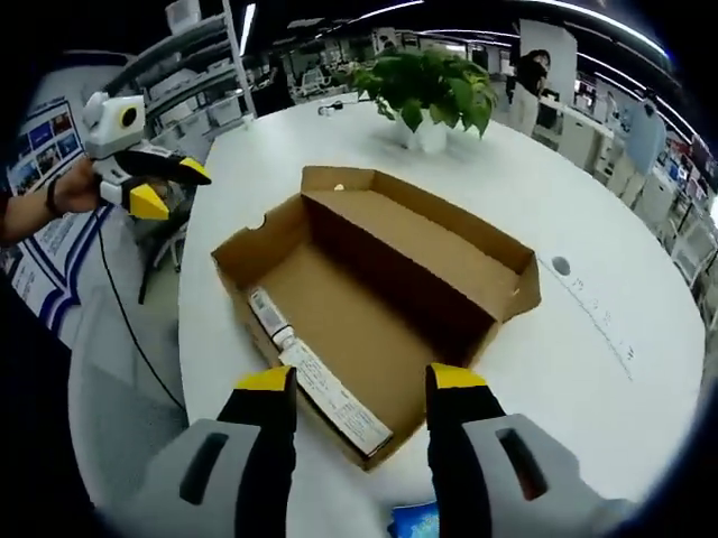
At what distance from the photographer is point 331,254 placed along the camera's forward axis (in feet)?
1.137

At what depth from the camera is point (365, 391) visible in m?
0.218

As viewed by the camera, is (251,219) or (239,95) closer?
(251,219)

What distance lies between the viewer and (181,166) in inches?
7.54

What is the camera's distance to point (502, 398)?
0.193 m

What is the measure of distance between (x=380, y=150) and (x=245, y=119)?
984mm

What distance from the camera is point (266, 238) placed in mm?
306

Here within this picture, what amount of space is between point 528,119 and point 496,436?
3.391 metres

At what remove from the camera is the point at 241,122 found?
157.7 centimetres

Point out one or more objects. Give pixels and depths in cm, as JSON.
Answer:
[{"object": "box", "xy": [383, 309], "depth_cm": 27.9}, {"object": "tube", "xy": [269, 319], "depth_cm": 25.6}]

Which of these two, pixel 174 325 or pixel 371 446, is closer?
pixel 371 446

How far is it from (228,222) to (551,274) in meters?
0.622

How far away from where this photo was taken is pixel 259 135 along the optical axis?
2.979ft

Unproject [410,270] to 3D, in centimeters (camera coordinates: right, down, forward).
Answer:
(4.9, 0.5, 22.8)

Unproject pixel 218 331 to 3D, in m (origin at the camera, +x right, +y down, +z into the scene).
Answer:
(-0.203, 0.095, 0.285)

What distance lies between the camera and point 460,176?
46.4cm

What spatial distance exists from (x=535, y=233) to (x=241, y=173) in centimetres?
77.5
